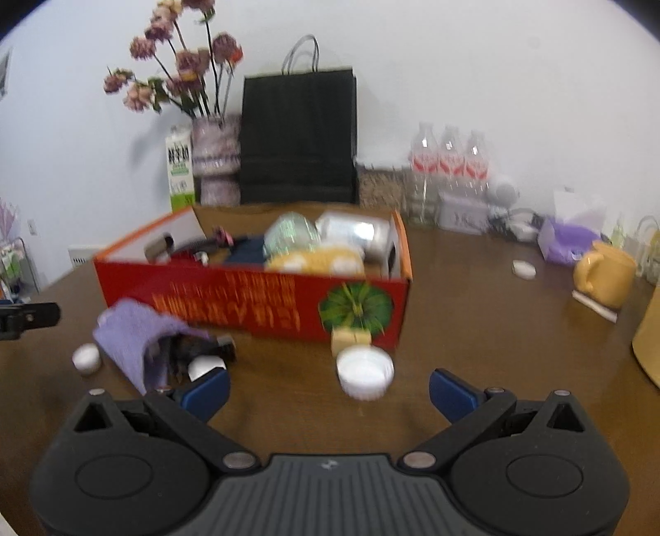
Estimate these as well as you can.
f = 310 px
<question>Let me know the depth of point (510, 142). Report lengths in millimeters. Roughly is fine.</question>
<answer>about 587 mm</answer>
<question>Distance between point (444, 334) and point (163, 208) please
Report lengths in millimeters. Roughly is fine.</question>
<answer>about 905 mm</answer>
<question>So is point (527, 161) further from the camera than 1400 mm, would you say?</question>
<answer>no</answer>
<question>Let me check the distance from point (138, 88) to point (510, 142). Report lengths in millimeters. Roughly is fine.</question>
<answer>about 883 mm</answer>
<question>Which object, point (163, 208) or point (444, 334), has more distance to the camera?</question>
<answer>point (163, 208)</answer>
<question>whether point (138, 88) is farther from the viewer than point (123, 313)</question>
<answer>yes</answer>
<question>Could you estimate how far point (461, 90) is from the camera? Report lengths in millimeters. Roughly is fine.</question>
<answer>about 554 mm</answer>
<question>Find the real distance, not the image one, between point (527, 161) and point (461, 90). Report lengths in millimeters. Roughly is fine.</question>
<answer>about 242 mm</answer>
